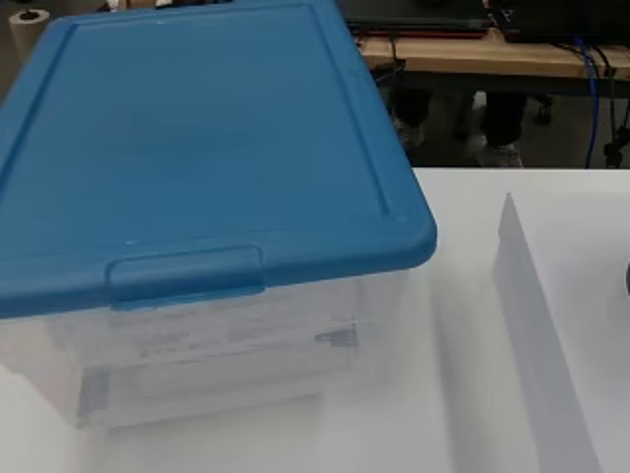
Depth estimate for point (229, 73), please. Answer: From the viewpoint of this photo, point (229, 73) is 52.6 cm away.
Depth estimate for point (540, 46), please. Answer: From the viewpoint of this photo, point (540, 46) is 121.2 cm away.
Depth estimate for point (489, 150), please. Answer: From the viewpoint of this photo, point (489, 150) is 211.7 cm away.
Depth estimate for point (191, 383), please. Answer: From the viewpoint of this photo, point (191, 383) is 45.1 cm away.
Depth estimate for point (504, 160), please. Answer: From the viewpoint of this photo, point (504, 160) is 205.1 cm away.
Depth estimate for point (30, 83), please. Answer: From the viewpoint of this photo, point (30, 83) is 50.9 cm away.
